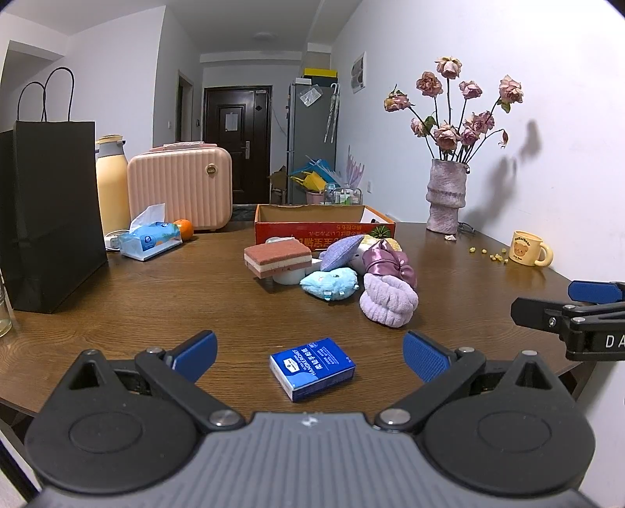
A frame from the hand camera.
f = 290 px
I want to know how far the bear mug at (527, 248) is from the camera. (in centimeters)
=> 63.4 centimeters
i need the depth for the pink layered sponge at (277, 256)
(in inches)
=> 18.6 inches
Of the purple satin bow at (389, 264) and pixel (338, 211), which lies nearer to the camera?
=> The purple satin bow at (389, 264)
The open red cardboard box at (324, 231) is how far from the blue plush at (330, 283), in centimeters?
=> 23.5 centimeters
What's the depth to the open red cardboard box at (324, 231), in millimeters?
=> 656 millimeters
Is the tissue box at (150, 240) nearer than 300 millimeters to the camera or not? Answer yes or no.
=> No
